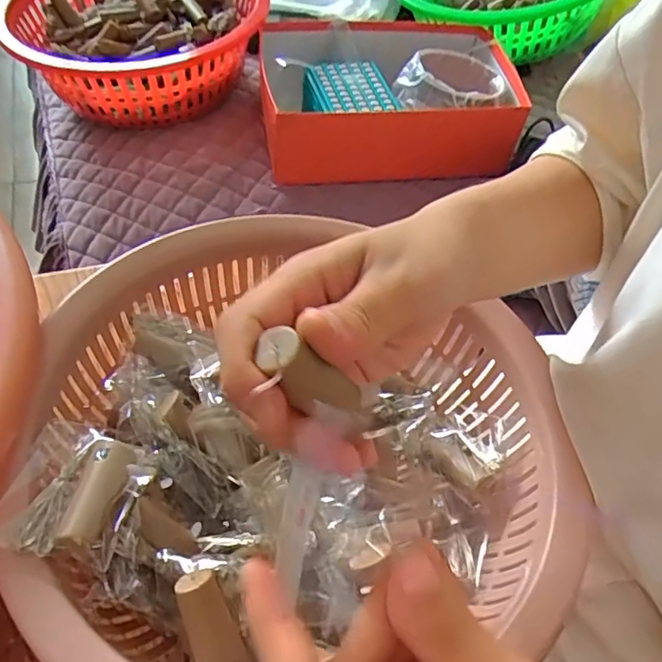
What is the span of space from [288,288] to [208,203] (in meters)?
0.512

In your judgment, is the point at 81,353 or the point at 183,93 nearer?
the point at 81,353

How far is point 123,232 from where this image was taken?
0.645m

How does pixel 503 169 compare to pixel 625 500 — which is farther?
pixel 503 169

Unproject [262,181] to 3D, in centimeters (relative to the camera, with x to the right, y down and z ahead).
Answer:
(-8.2, -17.9, 69.4)

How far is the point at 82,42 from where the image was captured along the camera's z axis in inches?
28.95

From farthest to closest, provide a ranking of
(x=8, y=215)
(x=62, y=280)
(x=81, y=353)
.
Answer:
1. (x=8, y=215)
2. (x=62, y=280)
3. (x=81, y=353)

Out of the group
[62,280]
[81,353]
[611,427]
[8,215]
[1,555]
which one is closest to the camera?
[1,555]

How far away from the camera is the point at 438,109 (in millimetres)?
658

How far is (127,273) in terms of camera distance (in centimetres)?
33.5

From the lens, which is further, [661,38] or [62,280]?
[62,280]

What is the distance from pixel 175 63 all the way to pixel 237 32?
0.081m

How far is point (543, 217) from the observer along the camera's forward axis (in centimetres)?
29.8

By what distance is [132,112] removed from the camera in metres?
0.704

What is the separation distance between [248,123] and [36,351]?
0.553 metres

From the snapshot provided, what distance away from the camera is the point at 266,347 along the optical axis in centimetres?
17.2

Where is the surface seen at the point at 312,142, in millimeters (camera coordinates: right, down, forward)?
(-21, -206, 635)

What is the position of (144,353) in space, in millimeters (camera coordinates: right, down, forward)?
(-108, 13, 334)

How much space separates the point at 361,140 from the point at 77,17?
403 mm

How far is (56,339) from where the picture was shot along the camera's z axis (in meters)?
0.306

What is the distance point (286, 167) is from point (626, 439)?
19.38 inches

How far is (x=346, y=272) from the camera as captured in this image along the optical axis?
0.200 meters

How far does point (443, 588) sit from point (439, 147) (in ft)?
2.023
